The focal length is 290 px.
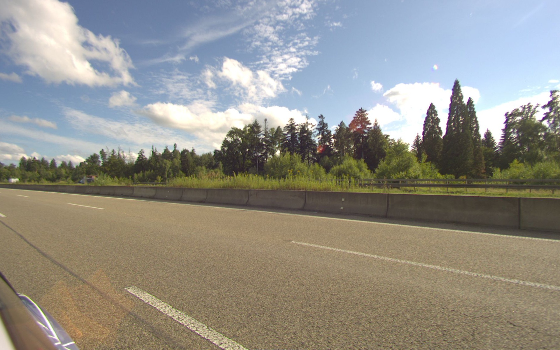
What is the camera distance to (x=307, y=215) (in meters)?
11.1

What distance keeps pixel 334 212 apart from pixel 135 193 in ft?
58.7

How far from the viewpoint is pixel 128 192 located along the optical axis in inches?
942

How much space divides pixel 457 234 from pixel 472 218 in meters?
1.65

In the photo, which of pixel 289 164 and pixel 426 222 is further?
pixel 289 164

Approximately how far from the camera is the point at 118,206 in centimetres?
1614

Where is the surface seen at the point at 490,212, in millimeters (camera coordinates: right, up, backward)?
(6033, -1060, -8170)

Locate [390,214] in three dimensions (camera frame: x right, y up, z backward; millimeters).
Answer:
(3887, -1336, -9815)

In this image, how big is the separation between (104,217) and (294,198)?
7.66 m

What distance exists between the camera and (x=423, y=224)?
8.68m

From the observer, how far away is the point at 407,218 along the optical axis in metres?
9.47

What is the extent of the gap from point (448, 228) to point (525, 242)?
5.82ft

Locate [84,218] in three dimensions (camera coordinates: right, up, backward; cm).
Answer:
(-745, -166, -1130)

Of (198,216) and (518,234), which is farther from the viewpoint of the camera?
(198,216)

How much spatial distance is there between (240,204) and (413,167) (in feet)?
97.4

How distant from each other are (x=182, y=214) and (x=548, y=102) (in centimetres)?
9583

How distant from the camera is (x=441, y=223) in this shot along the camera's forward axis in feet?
28.3

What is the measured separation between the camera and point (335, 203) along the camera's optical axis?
11.4m

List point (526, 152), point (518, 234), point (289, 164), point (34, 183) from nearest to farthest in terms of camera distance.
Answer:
point (518, 234), point (289, 164), point (34, 183), point (526, 152)

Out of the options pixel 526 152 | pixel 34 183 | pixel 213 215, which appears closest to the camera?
pixel 213 215

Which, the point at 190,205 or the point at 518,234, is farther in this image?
the point at 190,205

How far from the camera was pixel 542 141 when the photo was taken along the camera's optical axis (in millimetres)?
75040

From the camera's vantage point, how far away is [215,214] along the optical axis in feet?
38.4
